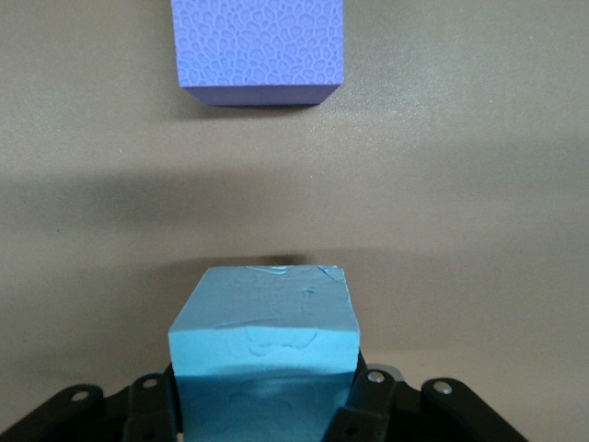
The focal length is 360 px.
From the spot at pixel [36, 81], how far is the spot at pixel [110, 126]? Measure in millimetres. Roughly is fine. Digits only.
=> 39
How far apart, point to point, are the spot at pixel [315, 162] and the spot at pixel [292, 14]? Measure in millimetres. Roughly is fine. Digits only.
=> 82
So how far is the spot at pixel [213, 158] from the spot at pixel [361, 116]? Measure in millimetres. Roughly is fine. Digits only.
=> 80
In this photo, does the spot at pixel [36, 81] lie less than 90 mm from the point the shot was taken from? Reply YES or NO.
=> NO.
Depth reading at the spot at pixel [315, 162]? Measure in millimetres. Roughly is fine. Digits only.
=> 188
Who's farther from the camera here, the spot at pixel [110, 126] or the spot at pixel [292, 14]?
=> spot at pixel [110, 126]
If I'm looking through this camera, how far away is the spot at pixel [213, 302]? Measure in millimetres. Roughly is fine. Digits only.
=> 129
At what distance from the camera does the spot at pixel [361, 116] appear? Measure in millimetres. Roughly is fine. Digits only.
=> 185
